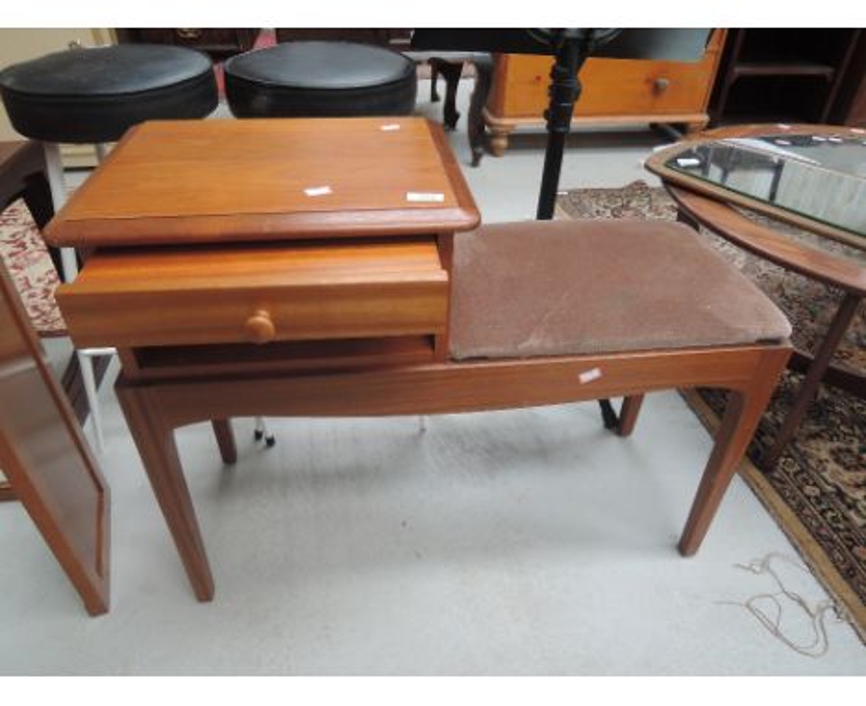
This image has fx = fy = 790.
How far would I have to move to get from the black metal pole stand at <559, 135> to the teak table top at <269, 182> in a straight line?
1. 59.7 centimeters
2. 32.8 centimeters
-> 1. 59.7 centimeters
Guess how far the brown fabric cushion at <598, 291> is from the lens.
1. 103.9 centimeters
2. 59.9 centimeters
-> 1. 103.9 centimeters
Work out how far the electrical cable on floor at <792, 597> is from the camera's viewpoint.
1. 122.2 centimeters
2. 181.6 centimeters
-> 1. 122.2 centimeters
